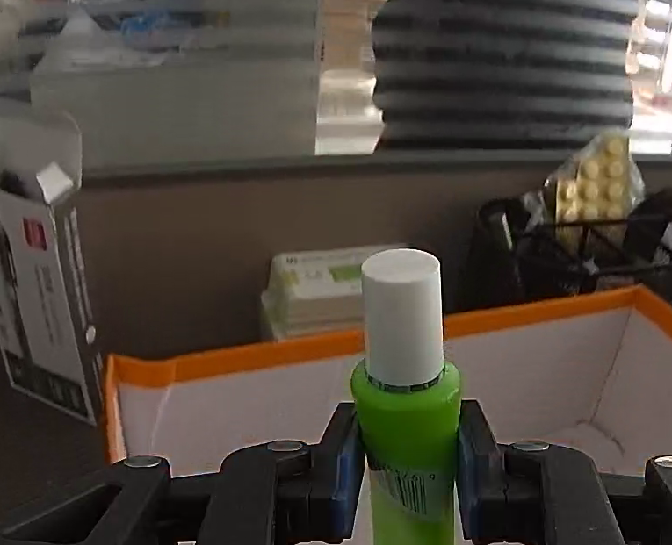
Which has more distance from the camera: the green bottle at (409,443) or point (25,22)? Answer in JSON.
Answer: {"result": "point (25,22)"}
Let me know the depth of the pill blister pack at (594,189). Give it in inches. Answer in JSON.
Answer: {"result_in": 18.0}
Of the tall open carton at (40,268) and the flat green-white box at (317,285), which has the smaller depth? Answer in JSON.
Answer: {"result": "tall open carton"}
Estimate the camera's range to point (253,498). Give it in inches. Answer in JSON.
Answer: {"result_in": 3.4}
